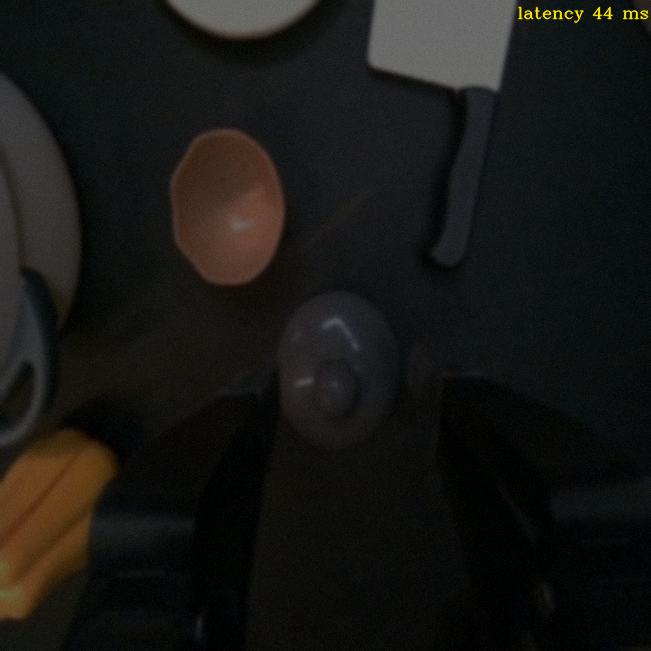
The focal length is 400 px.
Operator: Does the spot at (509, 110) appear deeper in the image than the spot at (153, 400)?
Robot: no
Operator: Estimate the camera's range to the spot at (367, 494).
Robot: Roughly 7.5 inches.
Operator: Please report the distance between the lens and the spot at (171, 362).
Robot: About 7.2 inches.
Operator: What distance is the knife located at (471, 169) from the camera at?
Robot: Roughly 6.2 inches.
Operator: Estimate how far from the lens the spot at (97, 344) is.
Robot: The camera is 7.3 inches from the spot at (97, 344).
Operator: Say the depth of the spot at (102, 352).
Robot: Around 7.3 inches.
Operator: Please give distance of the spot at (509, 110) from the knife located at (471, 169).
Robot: The distance is about 1.0 inches.
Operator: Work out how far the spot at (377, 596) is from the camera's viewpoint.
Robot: Estimated at 7.7 inches.
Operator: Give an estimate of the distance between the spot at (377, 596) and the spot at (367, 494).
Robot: Straight line: 1.6 inches.
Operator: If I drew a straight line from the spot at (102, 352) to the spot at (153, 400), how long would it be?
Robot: Approximately 1.1 inches.
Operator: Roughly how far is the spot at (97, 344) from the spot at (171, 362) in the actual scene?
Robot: I'd say 1.4 inches.
